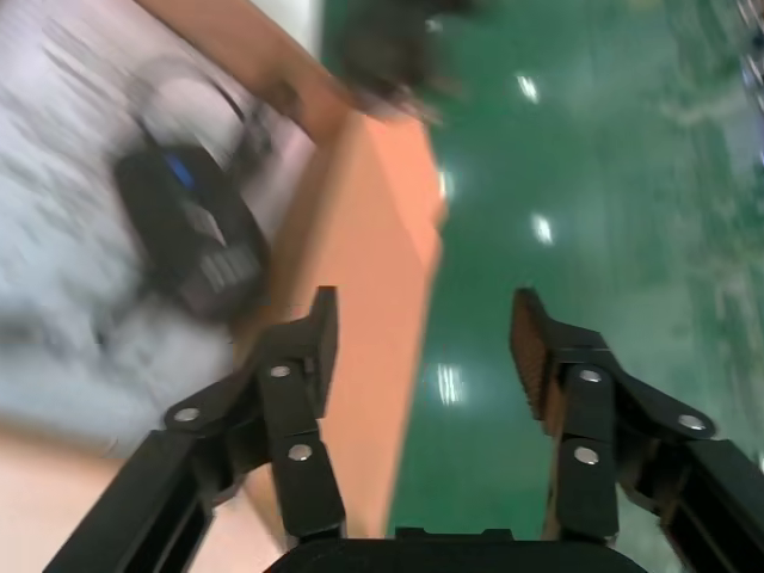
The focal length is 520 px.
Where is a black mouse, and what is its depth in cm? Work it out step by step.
Pixel: (193, 246)
Opposite edges: (142, 148), (236, 312)
Apparent size = √((236 − 142)² + (312 − 148)²) = 189 px
Real size ≈ 9.7 cm
Distance = focal length × real size ÷ apparent size = 520 × 9.7 ÷ 189 = 26.7 cm
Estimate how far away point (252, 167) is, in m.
0.313
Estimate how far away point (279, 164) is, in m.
0.330
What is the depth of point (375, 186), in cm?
36.6
